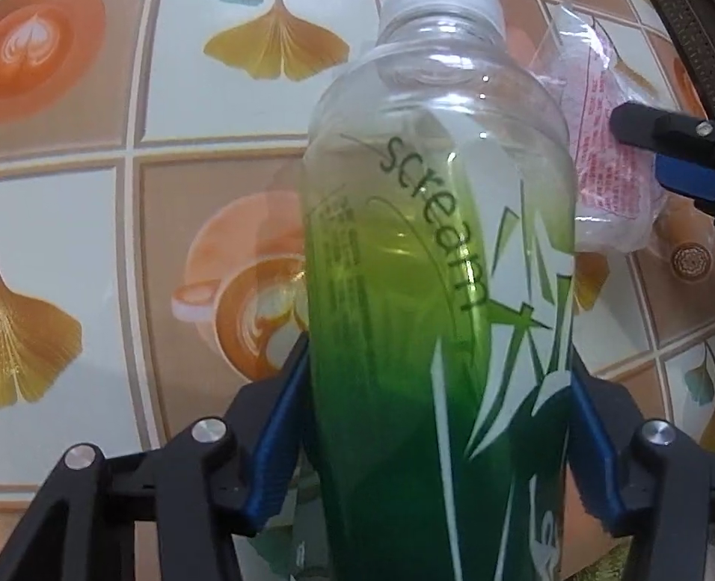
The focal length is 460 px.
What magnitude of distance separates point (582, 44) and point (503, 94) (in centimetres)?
9.2

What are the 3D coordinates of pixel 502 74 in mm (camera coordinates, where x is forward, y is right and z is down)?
(89, 31, -47)

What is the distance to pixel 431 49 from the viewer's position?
3.62 inches

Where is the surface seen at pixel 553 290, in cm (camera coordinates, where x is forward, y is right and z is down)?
(8.5, 3.8, 0.1)

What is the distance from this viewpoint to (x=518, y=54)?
185 millimetres

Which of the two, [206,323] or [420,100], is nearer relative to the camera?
[420,100]

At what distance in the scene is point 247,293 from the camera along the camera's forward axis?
133 millimetres

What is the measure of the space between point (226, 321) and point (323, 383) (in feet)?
0.166

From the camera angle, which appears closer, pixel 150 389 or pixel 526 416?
pixel 526 416

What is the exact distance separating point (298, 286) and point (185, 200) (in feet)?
0.144

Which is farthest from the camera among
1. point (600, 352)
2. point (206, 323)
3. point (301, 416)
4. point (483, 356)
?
point (600, 352)

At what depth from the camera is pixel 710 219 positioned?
0.204m

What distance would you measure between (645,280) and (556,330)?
0.129 m

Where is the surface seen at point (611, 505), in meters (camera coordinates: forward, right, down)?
(0.064, 0.041, 0.039)

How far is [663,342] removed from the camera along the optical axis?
0.573ft

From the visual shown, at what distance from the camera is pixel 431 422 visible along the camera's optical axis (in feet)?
0.258

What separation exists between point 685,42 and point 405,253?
80.5 cm

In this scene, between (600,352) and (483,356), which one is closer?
(483,356)

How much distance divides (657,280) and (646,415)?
64 mm

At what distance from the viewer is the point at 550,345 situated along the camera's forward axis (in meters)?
0.085

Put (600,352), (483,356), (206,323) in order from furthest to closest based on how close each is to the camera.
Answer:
(600,352) → (206,323) → (483,356)

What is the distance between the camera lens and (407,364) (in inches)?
3.18

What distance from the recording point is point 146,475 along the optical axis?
7.8 cm
